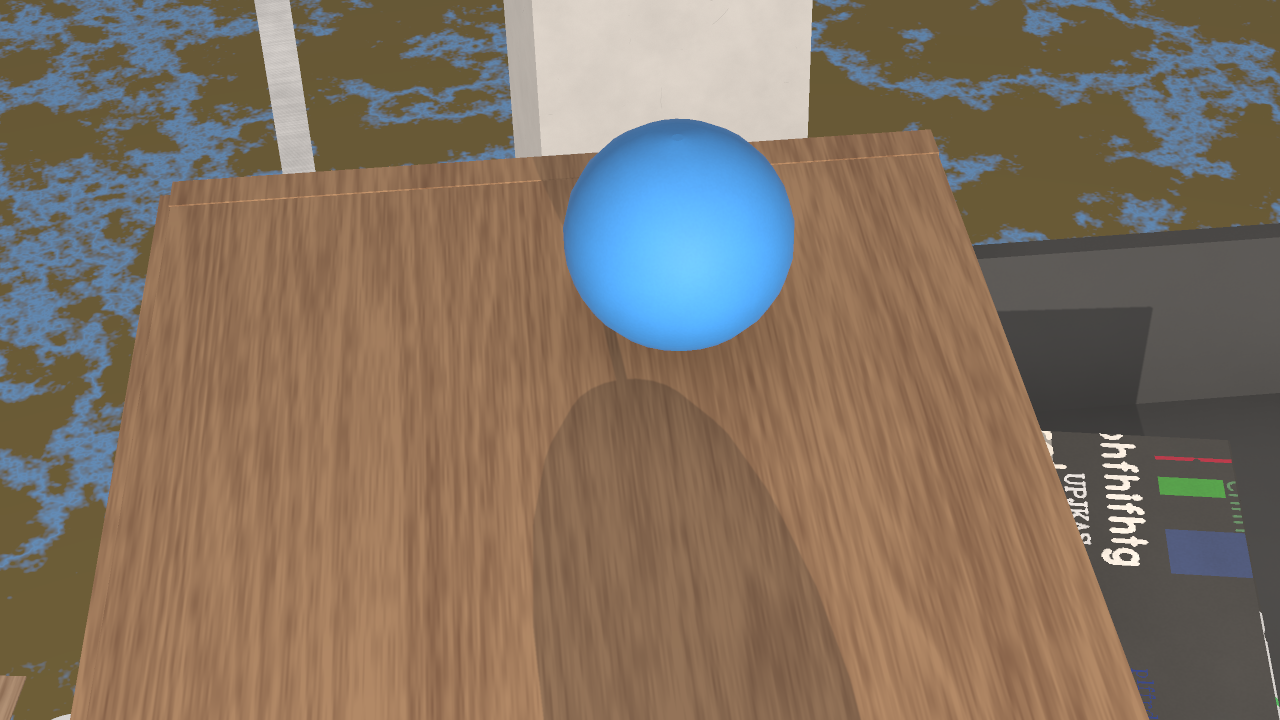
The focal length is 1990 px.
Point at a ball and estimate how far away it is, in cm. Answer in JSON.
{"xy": [678, 235], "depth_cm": 54.0}
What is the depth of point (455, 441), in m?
0.557
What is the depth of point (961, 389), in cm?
56.9
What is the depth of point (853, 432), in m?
0.556
